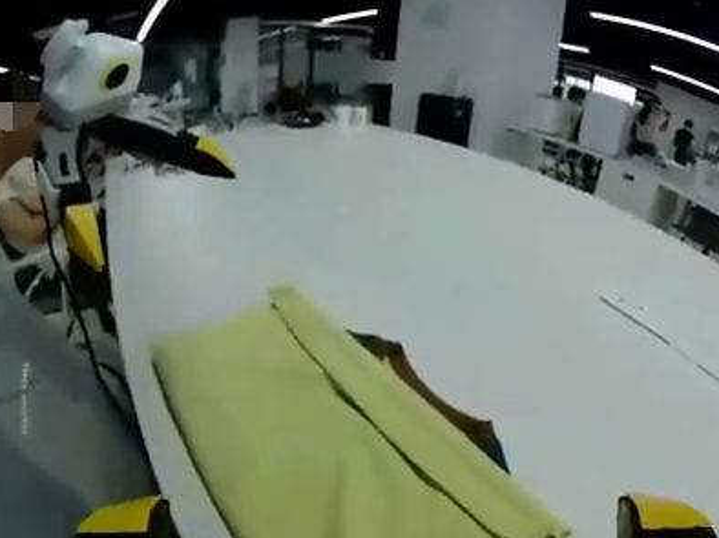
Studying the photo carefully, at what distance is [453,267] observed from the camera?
531mm

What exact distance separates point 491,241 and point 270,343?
0.415m

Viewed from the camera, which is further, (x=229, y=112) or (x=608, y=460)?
(x=229, y=112)

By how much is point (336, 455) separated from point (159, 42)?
20.279 feet

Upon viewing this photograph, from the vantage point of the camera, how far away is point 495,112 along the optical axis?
2.679 metres

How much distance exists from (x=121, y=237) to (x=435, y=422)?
0.633 meters

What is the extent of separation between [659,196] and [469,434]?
93.66 inches

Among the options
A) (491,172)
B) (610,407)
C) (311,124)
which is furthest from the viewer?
(311,124)

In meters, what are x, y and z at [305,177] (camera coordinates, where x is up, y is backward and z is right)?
(0.218, -0.894, -0.128)

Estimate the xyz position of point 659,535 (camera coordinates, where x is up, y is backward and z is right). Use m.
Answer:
(-0.061, -0.055, 0.073)

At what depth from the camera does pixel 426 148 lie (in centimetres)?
127.4

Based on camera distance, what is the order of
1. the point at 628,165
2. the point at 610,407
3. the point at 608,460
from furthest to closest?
the point at 628,165, the point at 610,407, the point at 608,460

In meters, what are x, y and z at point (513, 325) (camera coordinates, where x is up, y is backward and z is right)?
(-0.062, -0.415, 0.176)

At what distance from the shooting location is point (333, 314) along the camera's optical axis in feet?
1.381

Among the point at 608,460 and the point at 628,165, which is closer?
the point at 608,460

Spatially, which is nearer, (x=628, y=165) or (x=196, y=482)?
(x=196, y=482)

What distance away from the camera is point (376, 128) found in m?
1.624

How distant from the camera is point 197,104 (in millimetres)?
5021

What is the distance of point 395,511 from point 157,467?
184 mm

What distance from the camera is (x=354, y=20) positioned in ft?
16.686

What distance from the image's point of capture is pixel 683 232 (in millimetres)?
2257

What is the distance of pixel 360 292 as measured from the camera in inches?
18.25

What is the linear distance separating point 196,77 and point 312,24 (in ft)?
6.184
